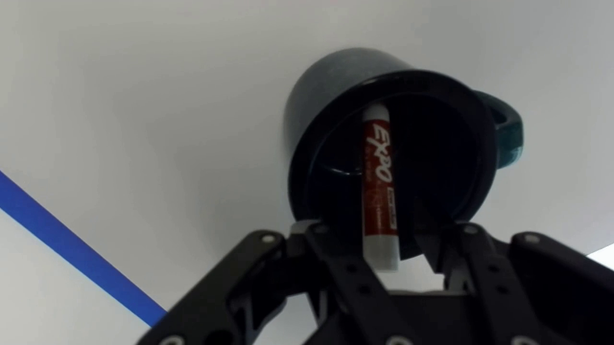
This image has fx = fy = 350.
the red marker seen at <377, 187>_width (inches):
0.6
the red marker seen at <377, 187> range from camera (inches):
6.9
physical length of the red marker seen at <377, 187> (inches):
3.1
